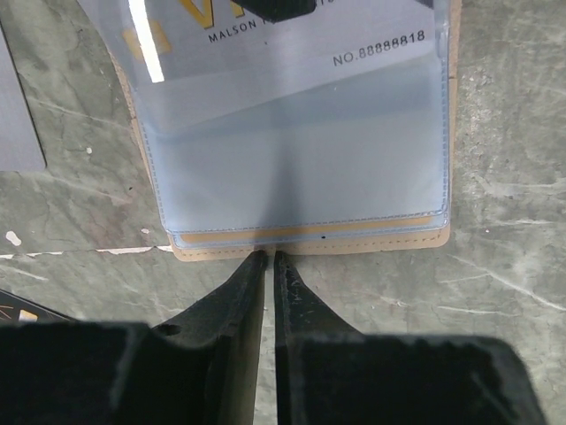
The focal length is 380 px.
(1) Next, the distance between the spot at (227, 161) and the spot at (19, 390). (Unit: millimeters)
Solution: approx 96 millimeters
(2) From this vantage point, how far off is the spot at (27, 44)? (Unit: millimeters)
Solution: Maybe 124 millimeters.
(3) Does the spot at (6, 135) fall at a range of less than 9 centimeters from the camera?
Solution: no
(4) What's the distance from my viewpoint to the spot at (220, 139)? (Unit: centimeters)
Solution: It's 11.9 centimeters away.
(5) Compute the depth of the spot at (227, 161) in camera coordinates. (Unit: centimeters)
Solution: Maybe 12.2 centimeters.
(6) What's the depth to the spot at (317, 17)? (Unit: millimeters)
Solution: It's about 100 millimeters away.
